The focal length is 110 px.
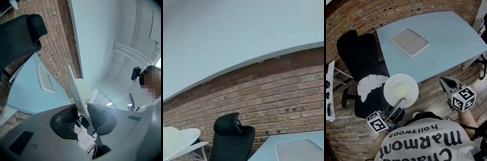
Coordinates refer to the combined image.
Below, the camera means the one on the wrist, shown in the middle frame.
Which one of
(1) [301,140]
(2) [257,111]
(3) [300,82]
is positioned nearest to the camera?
(1) [301,140]

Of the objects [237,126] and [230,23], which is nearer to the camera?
[237,126]

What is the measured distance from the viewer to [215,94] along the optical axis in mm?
1274

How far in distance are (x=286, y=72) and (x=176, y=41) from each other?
4.958ft

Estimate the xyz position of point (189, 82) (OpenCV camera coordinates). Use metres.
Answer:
(-0.614, -0.006, 1.305)

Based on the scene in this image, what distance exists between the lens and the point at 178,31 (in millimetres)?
1580

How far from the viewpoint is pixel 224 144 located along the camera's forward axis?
81.6cm

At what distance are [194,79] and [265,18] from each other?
0.93m

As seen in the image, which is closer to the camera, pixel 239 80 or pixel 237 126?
pixel 237 126

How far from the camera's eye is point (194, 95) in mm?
1439

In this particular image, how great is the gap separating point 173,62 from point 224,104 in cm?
95.3

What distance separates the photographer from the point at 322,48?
847 millimetres

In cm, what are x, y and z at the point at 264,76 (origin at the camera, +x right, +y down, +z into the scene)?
(18.7, -4.5, 104.1)

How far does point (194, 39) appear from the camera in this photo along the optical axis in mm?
1362

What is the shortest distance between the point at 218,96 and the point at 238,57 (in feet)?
1.58

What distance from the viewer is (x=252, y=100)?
105.6cm

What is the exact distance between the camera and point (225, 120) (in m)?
0.84
